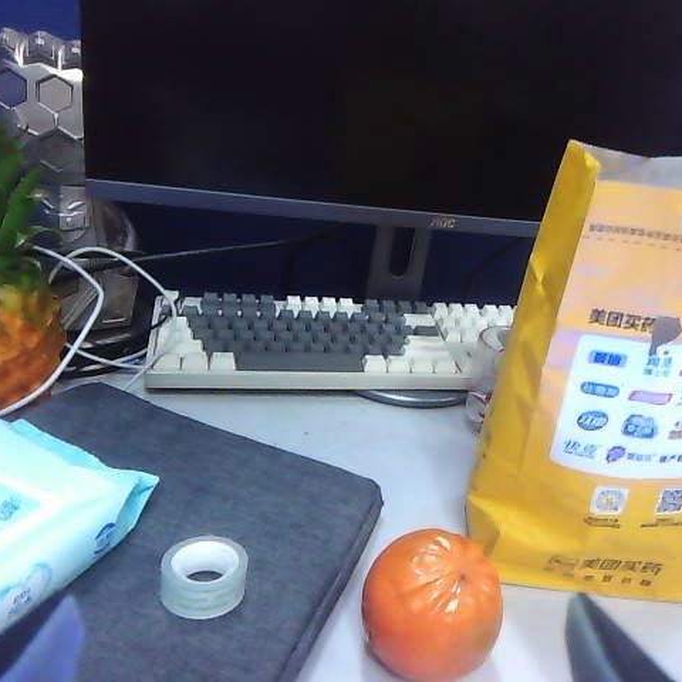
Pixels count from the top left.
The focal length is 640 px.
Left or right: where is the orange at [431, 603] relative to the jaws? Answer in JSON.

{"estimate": "right"}

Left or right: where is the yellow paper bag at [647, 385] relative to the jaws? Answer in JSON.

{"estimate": "right"}

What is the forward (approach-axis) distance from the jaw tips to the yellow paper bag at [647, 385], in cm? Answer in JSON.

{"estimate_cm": 22.8}

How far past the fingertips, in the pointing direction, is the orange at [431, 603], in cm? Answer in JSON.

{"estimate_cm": 15.8}

